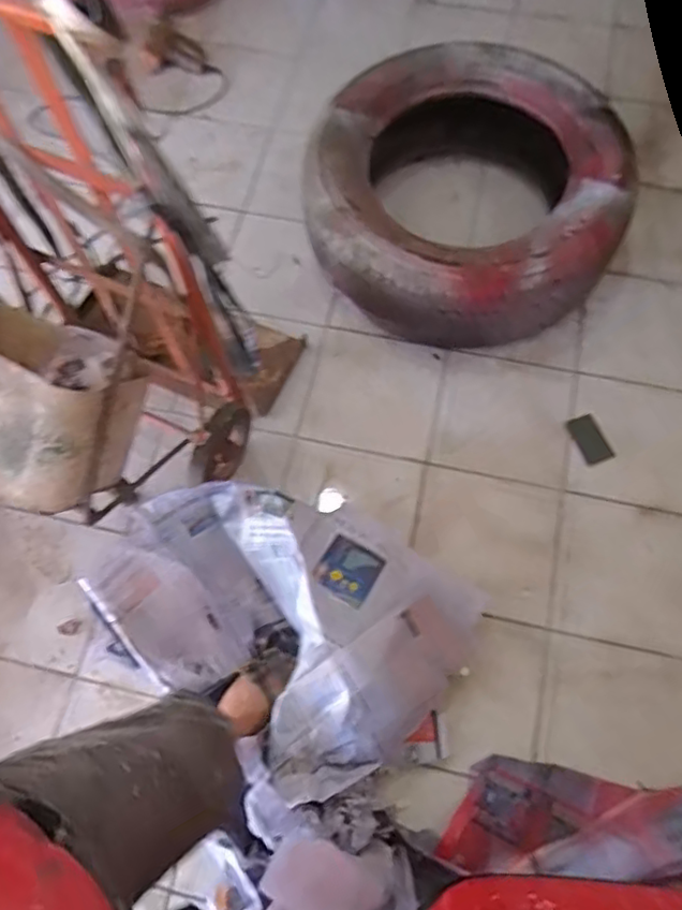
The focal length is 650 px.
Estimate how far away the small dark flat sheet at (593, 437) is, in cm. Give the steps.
Edge pixels: (576, 417), (602, 462)
True size ≈ 11.7 cm
Size in the image = sqrt((602 - 576)^2 + (462 - 417)^2) = 52 px
Distance from the camera = focal length * true size / size in the image = 650 * 11.7 / 52 = 146.2 cm
